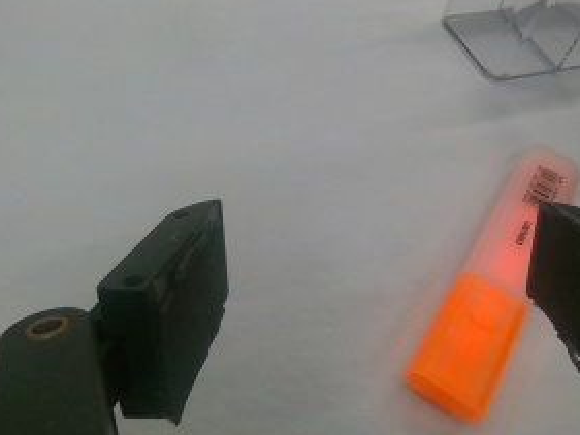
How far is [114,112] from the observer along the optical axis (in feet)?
0.649

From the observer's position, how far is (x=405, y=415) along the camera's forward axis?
130 mm

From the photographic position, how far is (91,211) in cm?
16.8

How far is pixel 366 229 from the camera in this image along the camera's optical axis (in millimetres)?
168

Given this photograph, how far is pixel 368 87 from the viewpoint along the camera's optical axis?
21.6 cm

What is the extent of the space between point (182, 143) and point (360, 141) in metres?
0.075

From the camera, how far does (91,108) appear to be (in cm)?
19.9

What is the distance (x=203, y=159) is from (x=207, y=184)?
1.3 cm

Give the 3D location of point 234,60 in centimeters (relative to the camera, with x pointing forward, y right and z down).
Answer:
(22.2, -2.6, -7.6)

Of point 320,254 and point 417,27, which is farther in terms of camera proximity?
point 417,27

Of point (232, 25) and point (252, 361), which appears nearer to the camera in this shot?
point (252, 361)

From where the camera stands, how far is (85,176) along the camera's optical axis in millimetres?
177

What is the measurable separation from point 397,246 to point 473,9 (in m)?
0.156

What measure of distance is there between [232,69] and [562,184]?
0.509 ft

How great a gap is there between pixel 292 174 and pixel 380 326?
0.233 feet

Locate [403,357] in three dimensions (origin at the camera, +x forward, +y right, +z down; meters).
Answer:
(0.140, 0.036, 0.045)

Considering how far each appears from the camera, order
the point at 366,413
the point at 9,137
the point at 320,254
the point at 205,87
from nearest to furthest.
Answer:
the point at 366,413 < the point at 320,254 < the point at 9,137 < the point at 205,87

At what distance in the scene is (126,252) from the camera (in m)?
0.159

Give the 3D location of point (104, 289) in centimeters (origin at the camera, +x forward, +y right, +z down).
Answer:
(6.6, -2.6, 1.0)

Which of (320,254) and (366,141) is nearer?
(320,254)

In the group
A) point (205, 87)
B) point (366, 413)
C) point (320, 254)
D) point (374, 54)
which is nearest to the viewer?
point (366, 413)

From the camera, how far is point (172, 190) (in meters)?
0.175

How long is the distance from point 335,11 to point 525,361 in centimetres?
20.6
